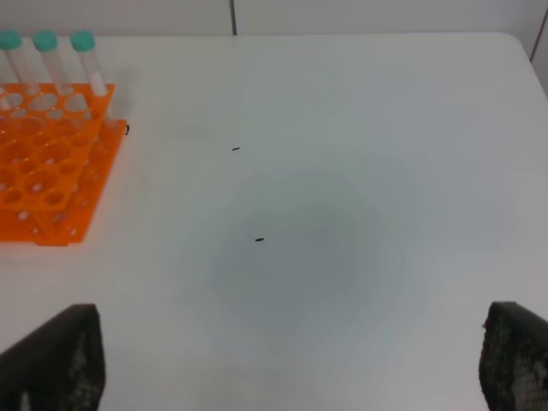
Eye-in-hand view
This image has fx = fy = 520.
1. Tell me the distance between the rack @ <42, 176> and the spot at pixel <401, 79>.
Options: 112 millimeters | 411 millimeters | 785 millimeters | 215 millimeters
411 millimeters
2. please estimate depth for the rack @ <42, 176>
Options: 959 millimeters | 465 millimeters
465 millimeters
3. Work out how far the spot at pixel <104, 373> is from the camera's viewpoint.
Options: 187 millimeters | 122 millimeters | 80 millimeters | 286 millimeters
122 millimeters
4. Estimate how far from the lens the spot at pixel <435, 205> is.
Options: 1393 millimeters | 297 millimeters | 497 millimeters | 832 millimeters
497 millimeters
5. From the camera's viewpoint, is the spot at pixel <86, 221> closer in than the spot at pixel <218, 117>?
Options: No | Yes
Yes
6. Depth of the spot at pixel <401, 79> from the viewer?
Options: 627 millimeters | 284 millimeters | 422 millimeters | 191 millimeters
627 millimeters
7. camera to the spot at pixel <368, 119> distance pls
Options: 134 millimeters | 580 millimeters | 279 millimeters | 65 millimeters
580 millimeters
